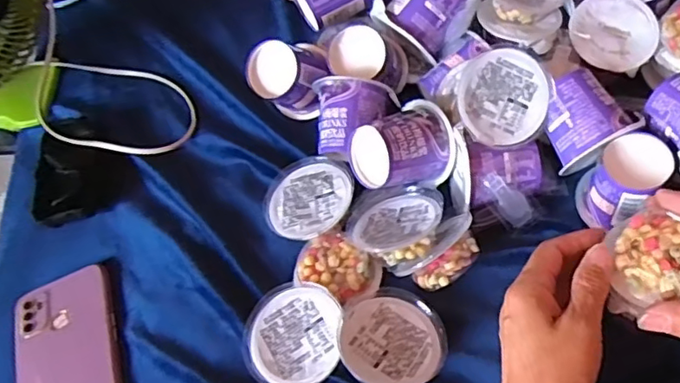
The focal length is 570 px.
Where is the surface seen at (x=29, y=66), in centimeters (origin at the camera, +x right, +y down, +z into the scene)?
(-31.3, -12.7, 62.6)

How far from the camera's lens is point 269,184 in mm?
496

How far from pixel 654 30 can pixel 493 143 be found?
0.539 feet

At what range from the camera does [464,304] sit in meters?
0.407

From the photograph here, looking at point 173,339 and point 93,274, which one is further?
point 93,274

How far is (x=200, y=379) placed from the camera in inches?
16.62

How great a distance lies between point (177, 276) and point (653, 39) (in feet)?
1.388

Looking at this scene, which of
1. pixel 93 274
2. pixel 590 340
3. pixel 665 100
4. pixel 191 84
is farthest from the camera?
pixel 191 84

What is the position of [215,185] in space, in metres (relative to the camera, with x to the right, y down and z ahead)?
(-0.107, -0.005, 0.518)

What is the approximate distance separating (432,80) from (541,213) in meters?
0.143

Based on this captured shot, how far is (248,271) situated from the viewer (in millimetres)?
456

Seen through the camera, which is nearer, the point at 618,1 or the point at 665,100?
the point at 665,100

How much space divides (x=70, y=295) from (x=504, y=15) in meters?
0.423

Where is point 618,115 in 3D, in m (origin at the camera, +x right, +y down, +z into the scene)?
(0.198, -0.054, 0.387)

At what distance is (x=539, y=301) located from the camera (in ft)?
1.050

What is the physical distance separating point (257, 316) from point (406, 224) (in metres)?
0.126

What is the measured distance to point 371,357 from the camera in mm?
375

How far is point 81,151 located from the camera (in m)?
0.557

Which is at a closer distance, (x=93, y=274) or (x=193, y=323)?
(x=193, y=323)

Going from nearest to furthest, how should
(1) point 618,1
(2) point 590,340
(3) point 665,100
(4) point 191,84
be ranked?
(2) point 590,340 < (3) point 665,100 < (1) point 618,1 < (4) point 191,84

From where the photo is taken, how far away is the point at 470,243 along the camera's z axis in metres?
0.401

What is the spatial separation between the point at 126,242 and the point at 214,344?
0.140m

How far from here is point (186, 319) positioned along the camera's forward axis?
0.455 m
